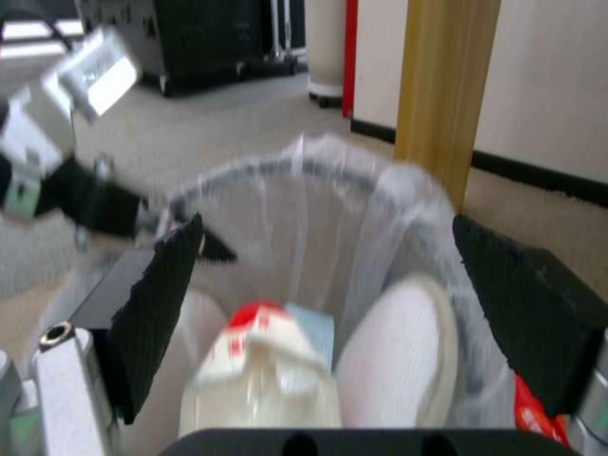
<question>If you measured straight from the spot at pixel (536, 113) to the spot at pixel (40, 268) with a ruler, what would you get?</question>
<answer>The distance is about 1.414 metres.</answer>
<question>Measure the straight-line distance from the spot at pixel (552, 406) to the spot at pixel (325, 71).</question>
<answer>That's roughly 1.703 metres.</answer>
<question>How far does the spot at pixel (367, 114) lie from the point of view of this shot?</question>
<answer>It's 1.313 metres away.</answer>
